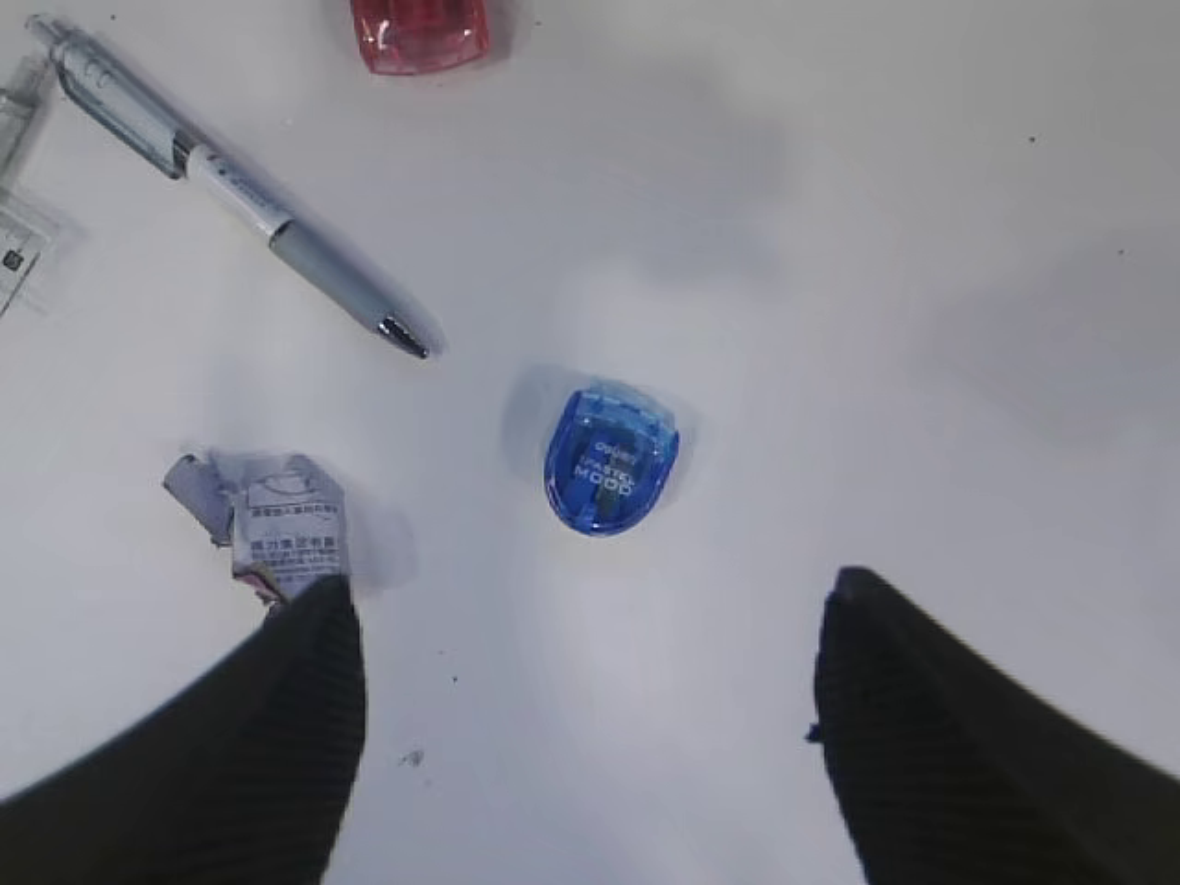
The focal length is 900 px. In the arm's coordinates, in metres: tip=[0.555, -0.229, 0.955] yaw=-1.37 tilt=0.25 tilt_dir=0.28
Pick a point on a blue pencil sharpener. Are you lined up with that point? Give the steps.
Blue pencil sharpener: at (613, 463)
Where the gripper would land: (585, 402)
Gap right in the picture ≈ 0.009 m
Gap up in the picture ≈ -0.017 m
Picture right, in the arm's axes = (cos(yaw), sin(yaw)) = (cos(-1.37), sin(-1.37)) = (0.199, -0.980)
Picture up, in the arm's axes = (-sin(yaw), cos(yaw)) = (0.980, 0.199)
Move = gap right × picture right + gap up × picture up = 0.009 × (0.199, -0.980) + (-0.017) × (0.980, 0.199) = (-0.015, -0.012) m
New position = tip + move = (0.555, -0.229) + (-0.015, -0.012) = (0.540, -0.241) m
Distance to move = √((-0.015)² + (-0.012)²) = 0.019 m
Lined up (within 0.02 m)? 0.019 < 0.02, so yes
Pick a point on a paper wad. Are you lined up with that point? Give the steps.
Paper wad: at (279, 526)
Where the gripper would land: (585, 402)
Gap right in the picture ≈ -0.089 m
Gap up in the picture ≈ -0.034 m
Picture right, in the arm's axes = (cos(yaw), sin(yaw)) = (cos(-1.37), sin(-1.37)) = (0.199, -0.980)
Picture up, in the arm's axes = (-sin(yaw), cos(yaw)) = (0.980, 0.199)
Move = gap right × picture right + gap up × picture up = -0.089 × (0.199, -0.980) + (-0.034) × (0.980, 0.199) = (-0.051, 0.080) m
New position = tip + move = (0.555, -0.229) + (-0.051, 0.080) = (0.504, -0.149) m
Distance to move = √((-0.051)² + 0.080²) = 0.095 m
Lined up (within 0.02 m)? 0.095 ≥ 0.02, so no
